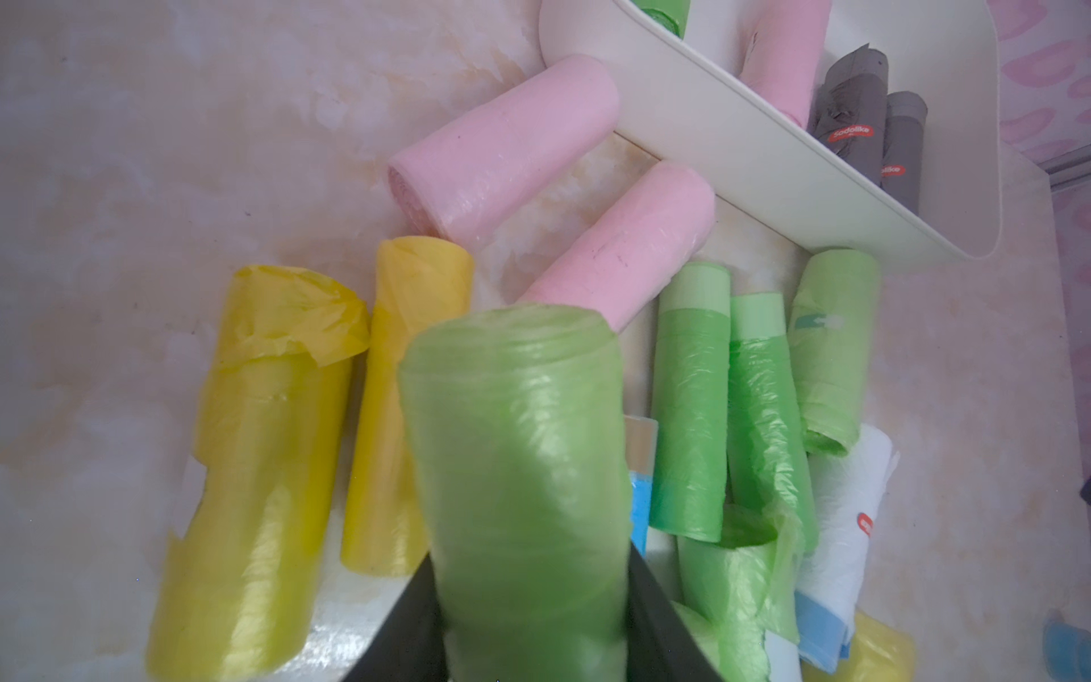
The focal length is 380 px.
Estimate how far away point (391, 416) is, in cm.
15.2
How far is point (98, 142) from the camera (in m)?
0.166
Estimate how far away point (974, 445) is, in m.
0.363
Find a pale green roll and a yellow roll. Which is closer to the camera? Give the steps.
Pale green roll: pixel (835, 304), depth ≈ 26.1 cm
Yellow roll: pixel (244, 552), depth ≈ 13.0 cm
Depths: 13.0 < 26.1
Closer: yellow roll
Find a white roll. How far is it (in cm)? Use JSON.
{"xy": [850, 479], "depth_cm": 24.3}
